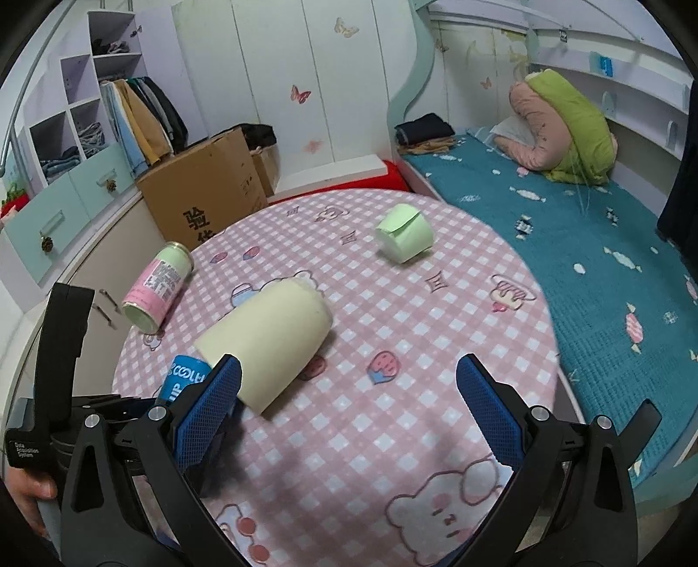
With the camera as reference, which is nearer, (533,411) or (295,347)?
(533,411)

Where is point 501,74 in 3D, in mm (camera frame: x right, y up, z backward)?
(1050, 1422, -1203)

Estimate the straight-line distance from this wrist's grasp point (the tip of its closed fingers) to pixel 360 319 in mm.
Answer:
135

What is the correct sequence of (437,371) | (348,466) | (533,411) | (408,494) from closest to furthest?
(533,411) < (408,494) < (348,466) < (437,371)

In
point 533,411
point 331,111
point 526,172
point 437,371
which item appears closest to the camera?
point 533,411

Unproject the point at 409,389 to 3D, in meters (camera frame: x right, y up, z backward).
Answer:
(0.048, -0.087, -0.200)

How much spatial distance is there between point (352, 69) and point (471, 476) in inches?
69.32

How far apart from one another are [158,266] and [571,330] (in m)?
0.816

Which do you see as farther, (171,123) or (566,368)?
(171,123)

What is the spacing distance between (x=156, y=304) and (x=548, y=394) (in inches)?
17.48

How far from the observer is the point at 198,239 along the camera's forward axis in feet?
3.496

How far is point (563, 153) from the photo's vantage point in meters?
0.867

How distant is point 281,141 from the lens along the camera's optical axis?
147.9 cm

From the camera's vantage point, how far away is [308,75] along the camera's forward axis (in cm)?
122.0

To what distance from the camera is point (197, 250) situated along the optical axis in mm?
452

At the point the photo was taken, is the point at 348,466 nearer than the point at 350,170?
Yes

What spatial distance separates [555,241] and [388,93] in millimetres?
1296

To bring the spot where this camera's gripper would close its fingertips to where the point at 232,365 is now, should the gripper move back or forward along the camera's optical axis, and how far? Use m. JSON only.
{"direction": "back", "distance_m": 0.027}

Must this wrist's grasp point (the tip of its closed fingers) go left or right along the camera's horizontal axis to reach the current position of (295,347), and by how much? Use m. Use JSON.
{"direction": "left", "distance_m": 0.042}

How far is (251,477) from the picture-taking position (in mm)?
161

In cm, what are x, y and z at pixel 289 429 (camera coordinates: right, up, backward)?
(-4.9, -12.2, -19.1)

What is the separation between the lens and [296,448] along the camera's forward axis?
0.583 ft

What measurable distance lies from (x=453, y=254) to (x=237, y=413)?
0.289m

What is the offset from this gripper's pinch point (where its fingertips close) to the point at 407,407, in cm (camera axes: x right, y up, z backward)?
(4.4, -6.2, -6.0)

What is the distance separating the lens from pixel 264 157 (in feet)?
4.324

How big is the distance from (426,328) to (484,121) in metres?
1.905

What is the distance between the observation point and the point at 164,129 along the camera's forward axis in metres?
1.019
